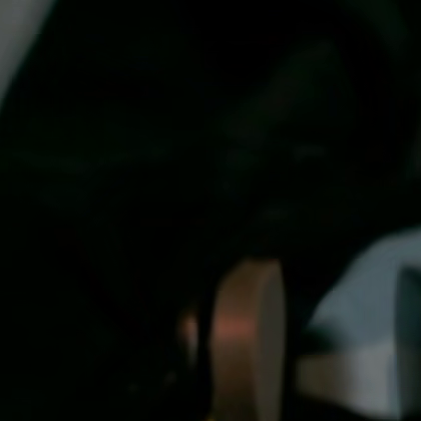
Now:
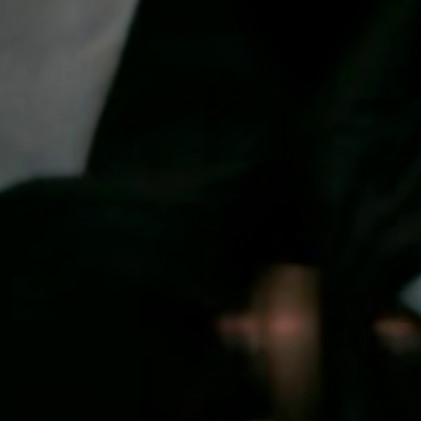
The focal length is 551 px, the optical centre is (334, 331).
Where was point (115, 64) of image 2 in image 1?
[18, 45]
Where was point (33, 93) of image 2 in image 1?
out of view
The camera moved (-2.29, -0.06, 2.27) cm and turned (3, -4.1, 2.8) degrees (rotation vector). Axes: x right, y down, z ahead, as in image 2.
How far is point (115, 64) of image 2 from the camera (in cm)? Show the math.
Same point in image 1: (18, 45)
Lens distortion: small
Corrected for the turn = (18, 45) rotated by (-3, 4.1, -2.8) degrees = (63, 104)
Disparity in x = 63 - 115 = -52 px
Pixels from centre = 63 - 334 = -271 px
Depth = (focal length * move right - pixels from centre * move ahead) / disparity = (551 * (-2.29) - (-271) * 2.27) / (-52) = (-1261.79 - (-615.17)) / (-52) = -646.62 / (-52) = 12.4 cm
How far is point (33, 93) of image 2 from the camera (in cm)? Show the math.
Same point in image 1: out of view, so can't triangulate
Depth by eye ~ 12.8 cm
